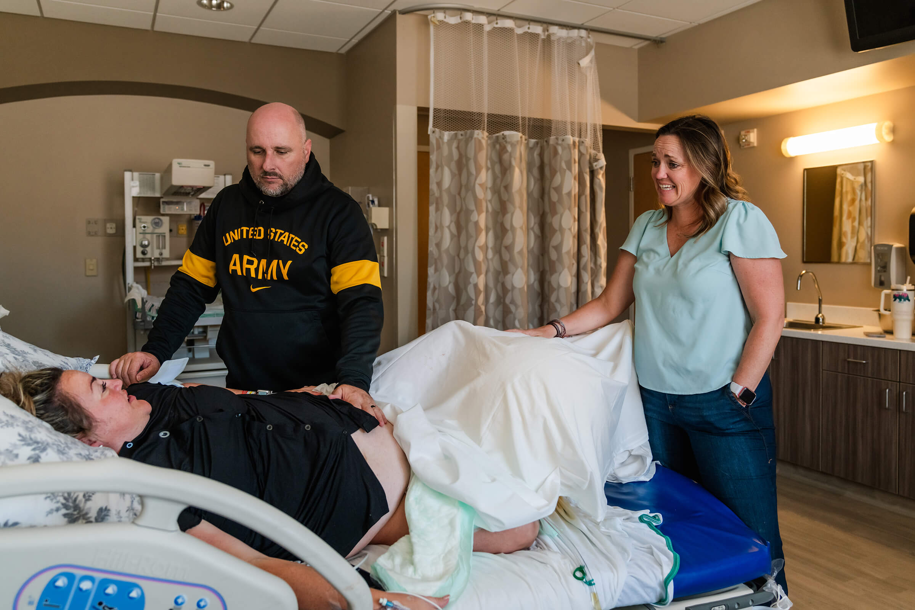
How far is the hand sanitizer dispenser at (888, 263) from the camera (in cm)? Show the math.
Endpoints: (888, 243), (888, 289)
Physical size ≈ 23.0 cm
Size in pixels = 289 − 243 = 46 px
Focal length ≈ 670 px
Depth = focal length × physical size ÷ size in pixels = 670 × 23.0 ÷ 46 = 335.0 cm
